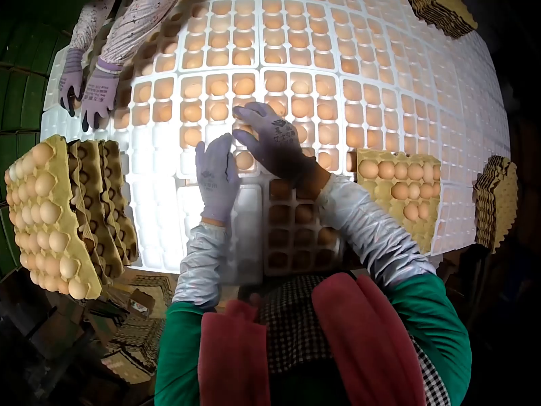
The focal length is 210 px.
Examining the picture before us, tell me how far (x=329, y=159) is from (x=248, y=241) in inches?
10.92

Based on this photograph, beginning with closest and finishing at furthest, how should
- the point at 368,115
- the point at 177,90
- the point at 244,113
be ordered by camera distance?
1. the point at 244,113
2. the point at 177,90
3. the point at 368,115

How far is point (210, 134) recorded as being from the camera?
16.00 inches

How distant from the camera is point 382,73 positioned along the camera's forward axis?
405mm

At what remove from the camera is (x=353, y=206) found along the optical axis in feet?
0.94

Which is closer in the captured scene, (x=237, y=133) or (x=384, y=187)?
(x=237, y=133)

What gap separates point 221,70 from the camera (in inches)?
14.77

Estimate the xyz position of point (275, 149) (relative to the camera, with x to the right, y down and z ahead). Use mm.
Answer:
(8, -80, 304)

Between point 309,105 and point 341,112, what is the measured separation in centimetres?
7.8

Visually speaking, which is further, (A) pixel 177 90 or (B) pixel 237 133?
(A) pixel 177 90

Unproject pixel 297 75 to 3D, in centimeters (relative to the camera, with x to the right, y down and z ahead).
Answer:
(6.9, -29.8, 42.0)

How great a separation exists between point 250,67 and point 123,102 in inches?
12.94

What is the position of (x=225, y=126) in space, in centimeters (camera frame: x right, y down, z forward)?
(-9.2, -16.0, 40.6)

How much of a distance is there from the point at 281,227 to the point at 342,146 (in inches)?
9.05

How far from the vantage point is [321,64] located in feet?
1.29

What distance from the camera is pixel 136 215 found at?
1.383 ft

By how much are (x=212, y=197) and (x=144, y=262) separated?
274 mm

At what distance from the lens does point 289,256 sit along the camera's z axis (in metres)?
0.49

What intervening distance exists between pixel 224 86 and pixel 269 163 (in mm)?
250

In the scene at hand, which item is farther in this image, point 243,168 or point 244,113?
point 243,168

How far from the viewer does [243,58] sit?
39.4cm

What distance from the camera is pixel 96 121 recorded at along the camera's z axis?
1.024ft

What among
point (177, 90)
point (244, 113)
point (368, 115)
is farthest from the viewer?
point (368, 115)
